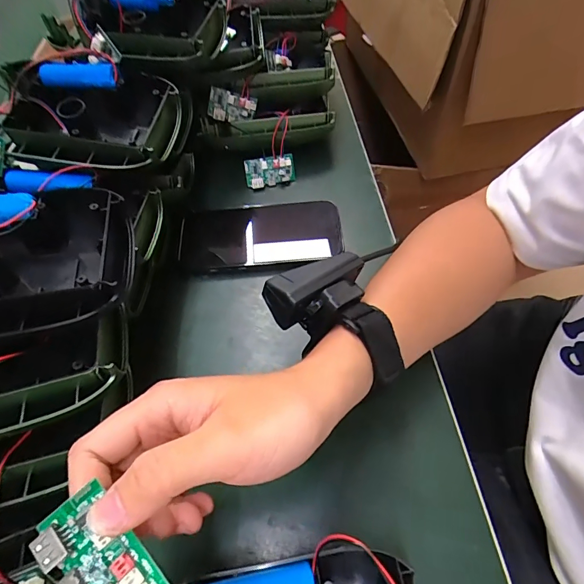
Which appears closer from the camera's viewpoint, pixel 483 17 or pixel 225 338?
pixel 225 338

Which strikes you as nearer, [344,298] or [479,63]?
[344,298]

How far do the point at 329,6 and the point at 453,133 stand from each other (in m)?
0.29

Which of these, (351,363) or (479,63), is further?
(479,63)

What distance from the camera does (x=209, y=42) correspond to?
0.38 metres

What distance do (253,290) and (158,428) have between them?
19.8cm

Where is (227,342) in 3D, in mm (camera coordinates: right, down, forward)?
(-56, 44, 341)

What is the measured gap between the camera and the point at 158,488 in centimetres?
15.5

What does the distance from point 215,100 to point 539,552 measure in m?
0.54

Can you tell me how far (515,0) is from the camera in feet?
1.57

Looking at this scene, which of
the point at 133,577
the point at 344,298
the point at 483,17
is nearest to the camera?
the point at 133,577

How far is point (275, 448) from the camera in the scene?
17.7cm

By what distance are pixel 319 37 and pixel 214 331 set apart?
1.292ft

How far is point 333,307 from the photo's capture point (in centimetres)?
24.7

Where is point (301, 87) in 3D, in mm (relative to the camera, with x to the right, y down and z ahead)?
(10, -229, 434)

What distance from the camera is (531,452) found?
0.34 metres

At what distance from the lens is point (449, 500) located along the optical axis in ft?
0.89

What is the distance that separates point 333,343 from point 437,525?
146 millimetres

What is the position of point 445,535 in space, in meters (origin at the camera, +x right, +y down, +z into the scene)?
(0.100, 0.158, 0.260)

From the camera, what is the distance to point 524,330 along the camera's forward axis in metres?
0.47

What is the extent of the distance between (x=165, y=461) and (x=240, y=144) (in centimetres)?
36.6

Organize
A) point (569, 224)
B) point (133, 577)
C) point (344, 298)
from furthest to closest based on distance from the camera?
point (569, 224) > point (344, 298) > point (133, 577)

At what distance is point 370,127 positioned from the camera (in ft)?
3.64
